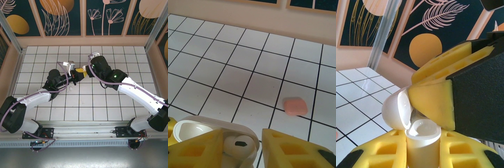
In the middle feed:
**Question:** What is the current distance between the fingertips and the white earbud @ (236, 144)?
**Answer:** 0.9 cm from the fingertips.

